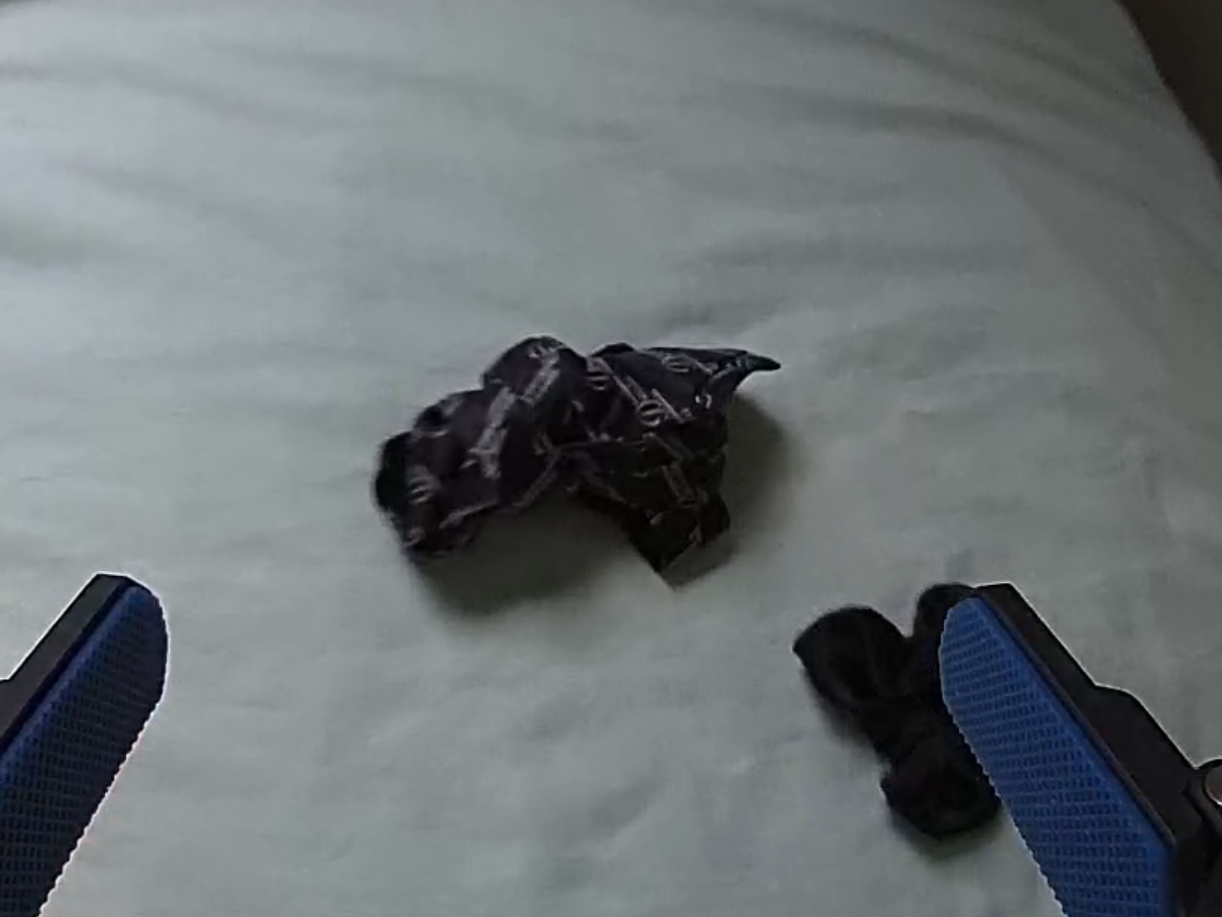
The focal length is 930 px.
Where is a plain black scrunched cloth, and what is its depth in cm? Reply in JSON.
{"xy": [881, 713], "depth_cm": 25.9}
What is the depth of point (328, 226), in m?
0.35
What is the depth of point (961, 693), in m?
0.11
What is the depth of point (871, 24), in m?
0.44
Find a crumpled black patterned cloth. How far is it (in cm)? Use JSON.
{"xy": [564, 465], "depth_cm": 27.7}
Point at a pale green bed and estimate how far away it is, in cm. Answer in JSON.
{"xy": [104, 245], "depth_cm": 33.7}
